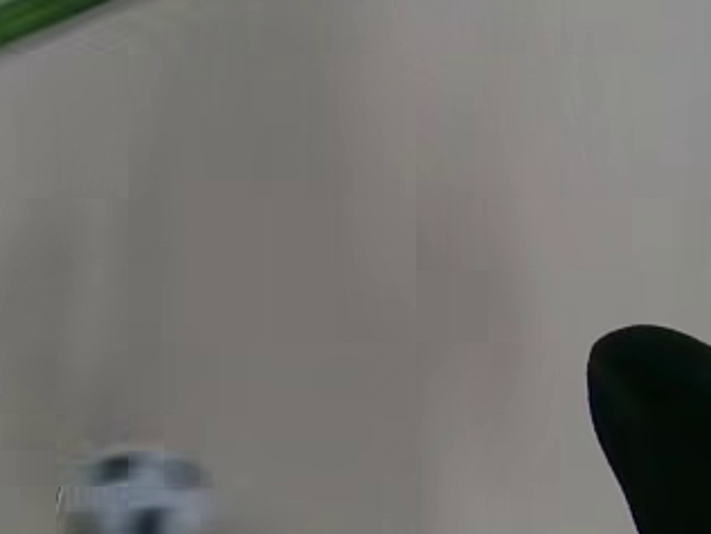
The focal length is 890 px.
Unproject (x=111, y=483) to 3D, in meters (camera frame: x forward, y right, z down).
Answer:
(0.145, -0.041, 0.036)

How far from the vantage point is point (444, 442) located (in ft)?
0.528

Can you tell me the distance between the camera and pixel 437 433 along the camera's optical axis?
0.162 metres

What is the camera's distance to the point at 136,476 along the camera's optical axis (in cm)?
14.7

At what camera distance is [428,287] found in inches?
7.20

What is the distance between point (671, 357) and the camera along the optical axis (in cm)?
9.1

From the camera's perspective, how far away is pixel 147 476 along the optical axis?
0.147 metres

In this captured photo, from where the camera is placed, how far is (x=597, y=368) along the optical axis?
10.2 centimetres

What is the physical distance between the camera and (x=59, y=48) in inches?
8.28

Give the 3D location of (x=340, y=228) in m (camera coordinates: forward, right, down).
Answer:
(0.189, -0.003, -0.008)

